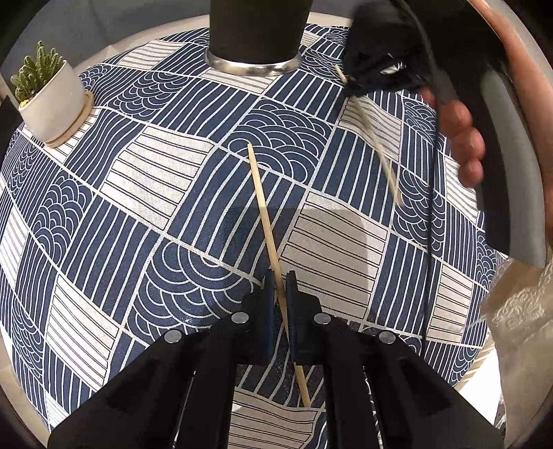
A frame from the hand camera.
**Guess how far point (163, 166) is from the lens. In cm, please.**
13.8 cm.

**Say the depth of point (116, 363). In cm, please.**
9.1 cm.

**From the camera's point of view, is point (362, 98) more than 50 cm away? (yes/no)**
No.

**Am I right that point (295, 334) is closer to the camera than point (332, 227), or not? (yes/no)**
Yes.

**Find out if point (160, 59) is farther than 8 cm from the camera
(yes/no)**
Yes.

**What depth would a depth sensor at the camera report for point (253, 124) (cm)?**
16.0 cm.

